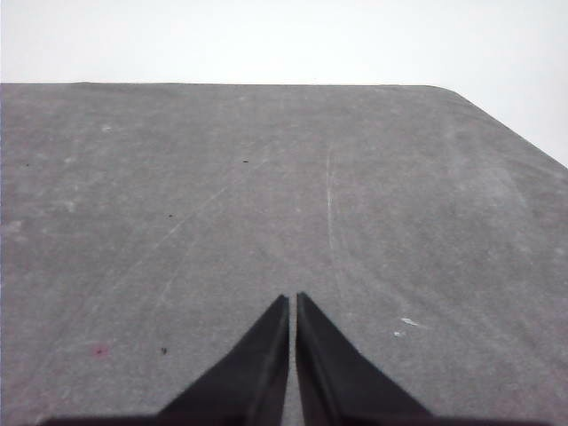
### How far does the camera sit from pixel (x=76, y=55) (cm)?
62.7

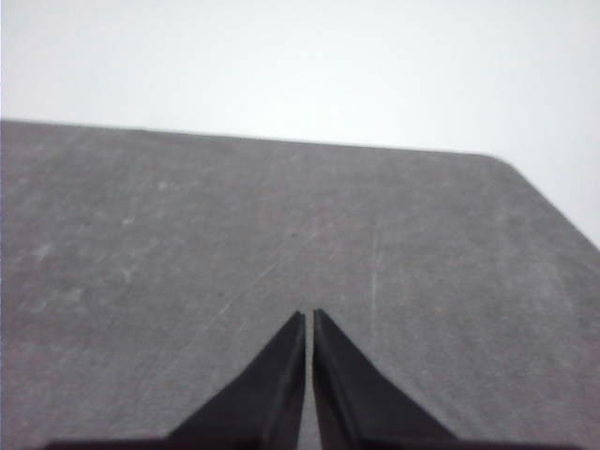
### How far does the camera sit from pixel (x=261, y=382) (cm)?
8.3

